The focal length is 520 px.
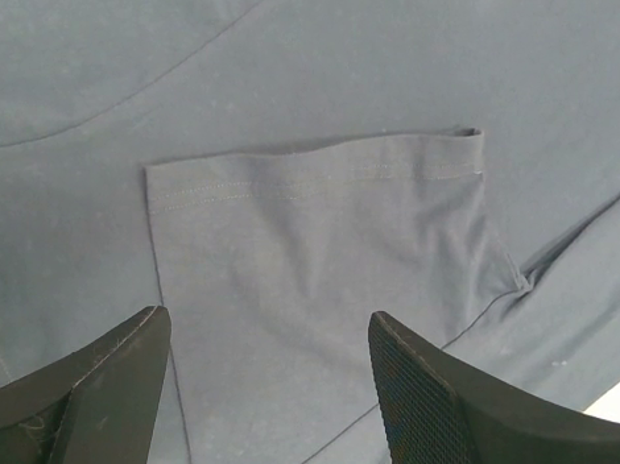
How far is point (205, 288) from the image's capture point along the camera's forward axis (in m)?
0.263

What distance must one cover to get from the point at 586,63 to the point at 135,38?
26.9 centimetres

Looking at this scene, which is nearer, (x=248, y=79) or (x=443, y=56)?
(x=248, y=79)

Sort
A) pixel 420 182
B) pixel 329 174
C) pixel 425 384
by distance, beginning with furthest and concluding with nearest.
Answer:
1. pixel 420 182
2. pixel 329 174
3. pixel 425 384

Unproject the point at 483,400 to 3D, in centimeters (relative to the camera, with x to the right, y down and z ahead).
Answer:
(2.8, 2.7, 8.3)

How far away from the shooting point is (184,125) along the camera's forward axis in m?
0.250

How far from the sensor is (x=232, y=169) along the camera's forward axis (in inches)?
10.27

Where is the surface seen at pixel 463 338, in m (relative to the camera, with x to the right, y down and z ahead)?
(0.095, 0.066, 0.326)

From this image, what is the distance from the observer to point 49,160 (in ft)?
0.752

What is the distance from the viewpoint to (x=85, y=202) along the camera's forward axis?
0.237m

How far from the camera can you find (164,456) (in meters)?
0.265

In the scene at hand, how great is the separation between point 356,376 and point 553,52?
226 millimetres

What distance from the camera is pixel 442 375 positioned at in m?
0.095

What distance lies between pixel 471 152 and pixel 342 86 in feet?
0.292

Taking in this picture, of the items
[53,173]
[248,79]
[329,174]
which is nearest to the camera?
[53,173]

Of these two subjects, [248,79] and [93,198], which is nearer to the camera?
[93,198]

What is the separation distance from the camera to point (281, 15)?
0.261 meters

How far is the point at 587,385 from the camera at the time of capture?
0.371 m

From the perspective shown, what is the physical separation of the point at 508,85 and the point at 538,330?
0.158m

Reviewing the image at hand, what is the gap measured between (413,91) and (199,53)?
119 millimetres

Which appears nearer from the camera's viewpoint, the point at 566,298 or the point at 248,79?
the point at 248,79

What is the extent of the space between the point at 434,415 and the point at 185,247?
18.9 cm

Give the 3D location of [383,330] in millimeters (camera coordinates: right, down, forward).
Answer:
(18, 25, 132)
